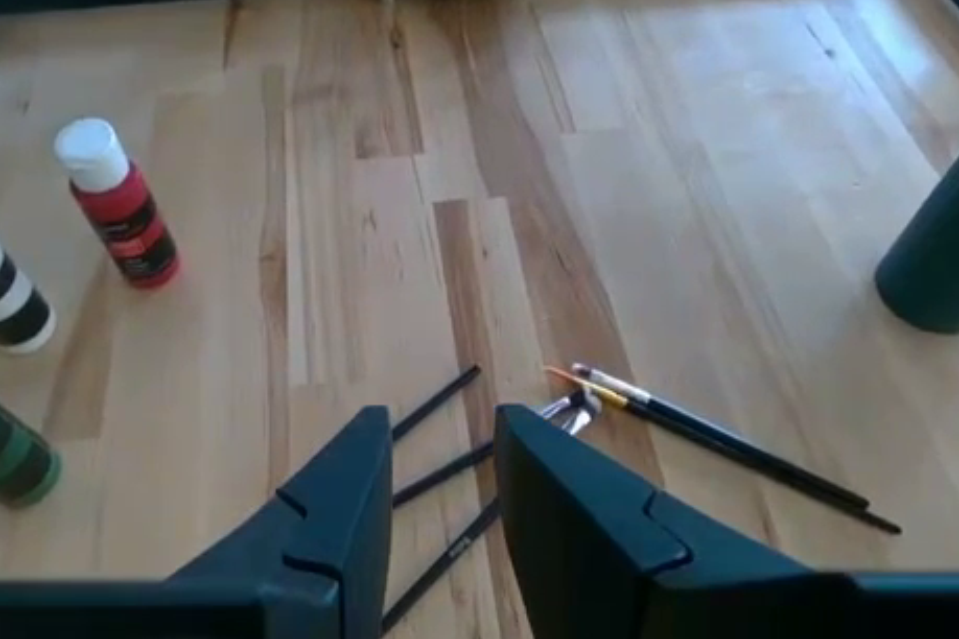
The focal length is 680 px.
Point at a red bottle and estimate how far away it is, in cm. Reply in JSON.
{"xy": [109, 186], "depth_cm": 31.4}
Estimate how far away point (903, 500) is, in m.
0.310
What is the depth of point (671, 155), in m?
0.423
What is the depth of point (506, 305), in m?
0.369
